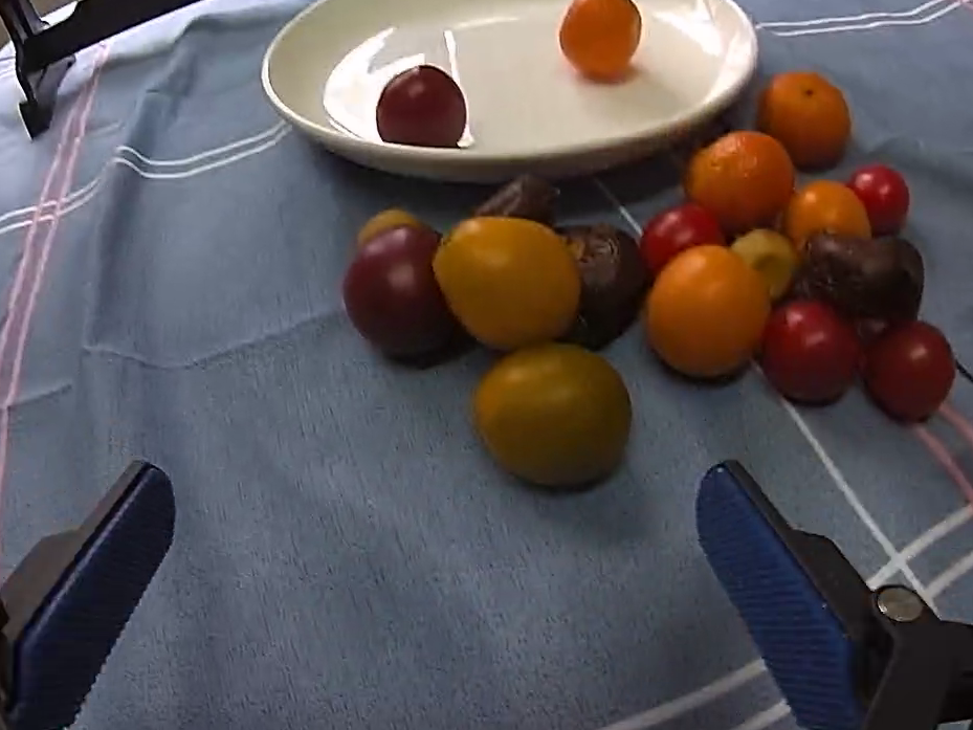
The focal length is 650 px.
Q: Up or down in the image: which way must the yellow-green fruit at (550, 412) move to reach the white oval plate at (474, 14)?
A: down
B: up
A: B
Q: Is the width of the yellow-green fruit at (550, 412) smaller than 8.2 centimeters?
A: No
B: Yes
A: B
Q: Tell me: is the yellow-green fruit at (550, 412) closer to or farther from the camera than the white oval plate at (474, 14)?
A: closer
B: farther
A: A
